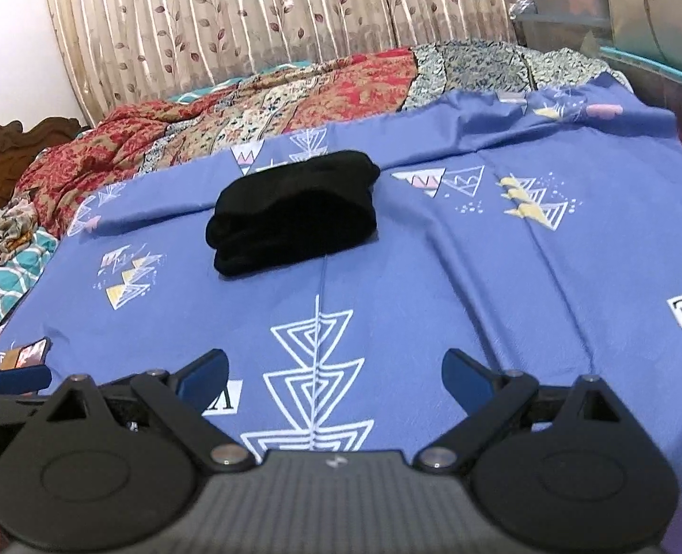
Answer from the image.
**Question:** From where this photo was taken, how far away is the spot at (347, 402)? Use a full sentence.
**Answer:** The spot at (347, 402) sits 256 mm from the camera.

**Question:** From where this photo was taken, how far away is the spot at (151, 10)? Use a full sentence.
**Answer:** The spot at (151, 10) sits 1052 mm from the camera.

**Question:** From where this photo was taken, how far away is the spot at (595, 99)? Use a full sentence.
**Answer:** The spot at (595, 99) sits 520 mm from the camera.

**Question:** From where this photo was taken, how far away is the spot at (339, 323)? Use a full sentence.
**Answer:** The spot at (339, 323) sits 326 mm from the camera.

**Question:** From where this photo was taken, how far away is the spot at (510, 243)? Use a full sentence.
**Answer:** The spot at (510, 243) sits 344 mm from the camera.

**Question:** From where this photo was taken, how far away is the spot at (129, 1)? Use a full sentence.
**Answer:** The spot at (129, 1) sits 1006 mm from the camera.

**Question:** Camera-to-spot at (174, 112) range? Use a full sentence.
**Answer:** Judging by eye, the spot at (174, 112) is 1133 mm from the camera.

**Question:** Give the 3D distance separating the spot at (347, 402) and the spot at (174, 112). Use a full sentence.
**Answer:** Measured in 3D, the distance from the spot at (347, 402) to the spot at (174, 112) is 1299 mm.

